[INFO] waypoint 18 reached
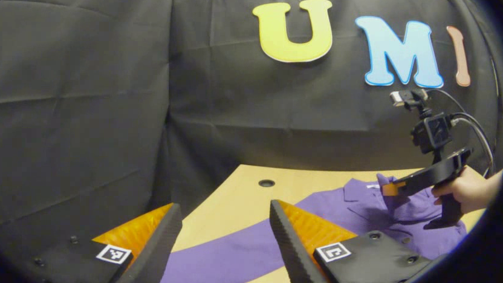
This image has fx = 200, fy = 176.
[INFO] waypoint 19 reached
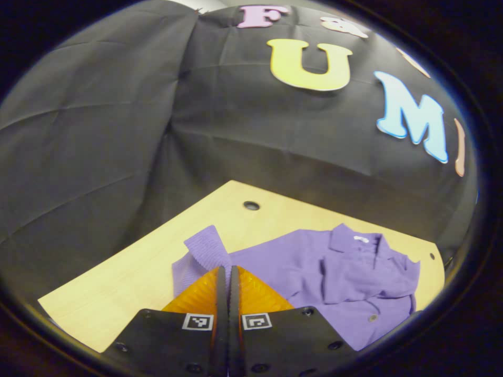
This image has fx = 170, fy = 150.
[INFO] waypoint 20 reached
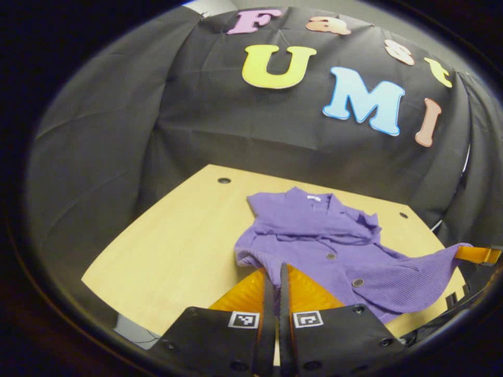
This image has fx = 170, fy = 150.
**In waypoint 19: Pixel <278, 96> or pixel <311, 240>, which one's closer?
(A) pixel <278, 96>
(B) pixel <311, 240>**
(B)

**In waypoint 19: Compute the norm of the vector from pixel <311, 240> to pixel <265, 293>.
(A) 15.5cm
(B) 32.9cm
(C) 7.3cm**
(B)

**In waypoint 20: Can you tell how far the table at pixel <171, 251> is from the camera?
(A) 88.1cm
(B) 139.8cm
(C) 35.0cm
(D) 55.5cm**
(C)

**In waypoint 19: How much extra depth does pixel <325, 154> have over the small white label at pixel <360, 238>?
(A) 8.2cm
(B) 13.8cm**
(B)

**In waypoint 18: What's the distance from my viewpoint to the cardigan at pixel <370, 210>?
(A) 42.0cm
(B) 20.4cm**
(A)

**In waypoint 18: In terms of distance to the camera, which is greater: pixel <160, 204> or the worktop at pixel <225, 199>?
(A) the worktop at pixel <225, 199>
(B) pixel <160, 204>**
(B)

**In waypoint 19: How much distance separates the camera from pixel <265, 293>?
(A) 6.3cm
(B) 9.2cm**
(B)

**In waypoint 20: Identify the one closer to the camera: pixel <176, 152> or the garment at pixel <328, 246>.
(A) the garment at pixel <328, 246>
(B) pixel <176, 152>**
(A)

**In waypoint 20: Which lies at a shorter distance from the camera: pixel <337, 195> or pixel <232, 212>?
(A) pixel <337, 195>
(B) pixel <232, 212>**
(B)

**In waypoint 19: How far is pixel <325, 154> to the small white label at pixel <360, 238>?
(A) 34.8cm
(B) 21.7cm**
(A)

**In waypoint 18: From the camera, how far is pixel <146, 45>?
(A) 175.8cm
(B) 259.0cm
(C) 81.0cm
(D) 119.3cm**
(C)

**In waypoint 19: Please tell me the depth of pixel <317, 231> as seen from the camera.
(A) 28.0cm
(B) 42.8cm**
(B)

